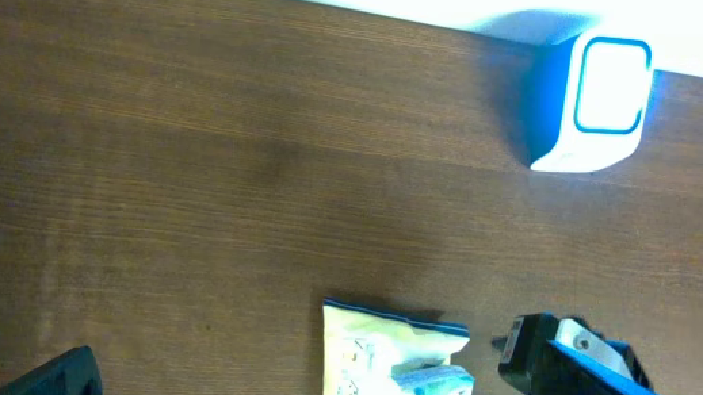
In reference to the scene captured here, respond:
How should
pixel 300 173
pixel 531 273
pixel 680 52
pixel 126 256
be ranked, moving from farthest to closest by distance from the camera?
pixel 680 52, pixel 531 273, pixel 300 173, pixel 126 256

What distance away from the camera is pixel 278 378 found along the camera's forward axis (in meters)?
0.377

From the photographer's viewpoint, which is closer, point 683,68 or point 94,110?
point 94,110

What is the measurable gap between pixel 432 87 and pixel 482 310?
23.2 cm

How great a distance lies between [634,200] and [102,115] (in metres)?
0.556

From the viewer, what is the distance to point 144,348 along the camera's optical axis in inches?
13.90

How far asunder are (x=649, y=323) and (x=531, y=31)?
33.7 centimetres

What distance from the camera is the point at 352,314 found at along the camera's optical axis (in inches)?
15.05

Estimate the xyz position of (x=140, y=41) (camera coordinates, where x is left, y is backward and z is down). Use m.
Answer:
(0.196, -0.397, -0.145)

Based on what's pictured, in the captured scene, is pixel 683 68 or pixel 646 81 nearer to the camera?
pixel 646 81

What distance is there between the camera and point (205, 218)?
385 mm

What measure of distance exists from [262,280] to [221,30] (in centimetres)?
24.1

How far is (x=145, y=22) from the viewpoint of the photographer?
401 millimetres

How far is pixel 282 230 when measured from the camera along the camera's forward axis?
0.401 m

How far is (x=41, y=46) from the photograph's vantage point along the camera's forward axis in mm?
373

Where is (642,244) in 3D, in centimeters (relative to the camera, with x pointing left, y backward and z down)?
(-31.8, -50.1, 5.2)

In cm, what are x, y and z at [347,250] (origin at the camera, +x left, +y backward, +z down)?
(0.5, -41.4, 5.1)

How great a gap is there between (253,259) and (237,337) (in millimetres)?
70

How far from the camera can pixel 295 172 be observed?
41.4cm

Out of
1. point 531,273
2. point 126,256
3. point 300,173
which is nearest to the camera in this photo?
point 126,256

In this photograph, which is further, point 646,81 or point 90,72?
point 646,81

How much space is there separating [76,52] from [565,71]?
44.6 centimetres

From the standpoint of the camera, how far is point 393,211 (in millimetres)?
432
